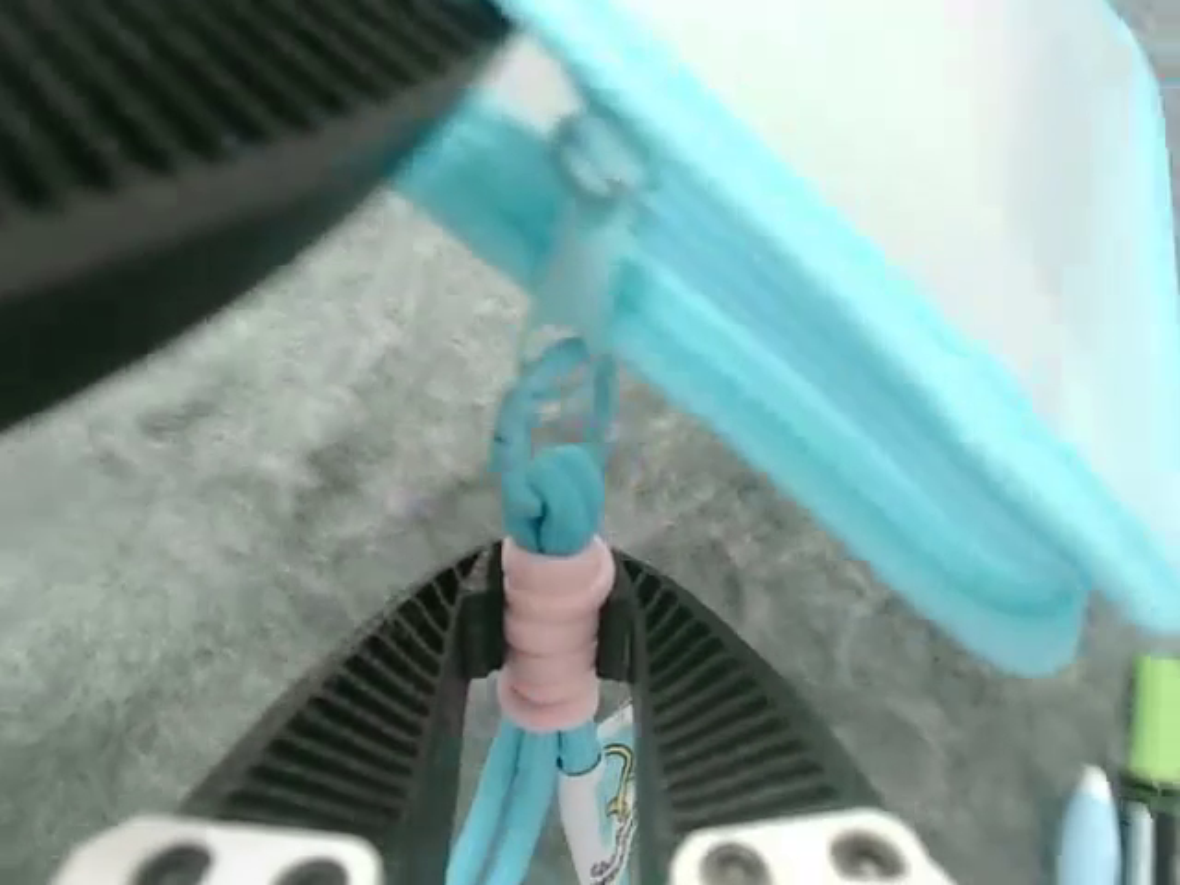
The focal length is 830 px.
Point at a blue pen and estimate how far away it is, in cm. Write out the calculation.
Pixel: (1088, 856)
Endpoints: (1062, 826), (1118, 826)
Apparent size = 1118 - 1062 = 56 px
Actual size ≈ 1.1 cm
Depth = focal length · actual size / apparent size = 830 · 1.1 / 56 = 16.3 cm
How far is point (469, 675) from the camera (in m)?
0.114
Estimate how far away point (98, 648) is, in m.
0.164
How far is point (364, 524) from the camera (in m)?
0.176
